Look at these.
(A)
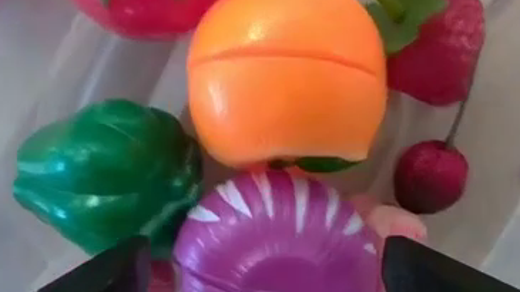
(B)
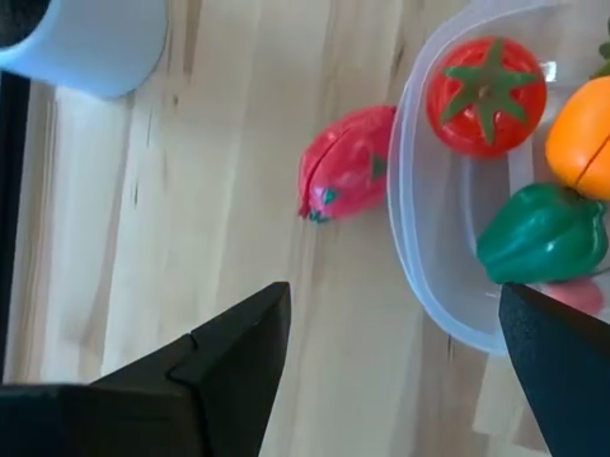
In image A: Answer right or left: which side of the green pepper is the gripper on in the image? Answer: Right.
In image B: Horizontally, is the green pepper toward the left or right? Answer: Right.
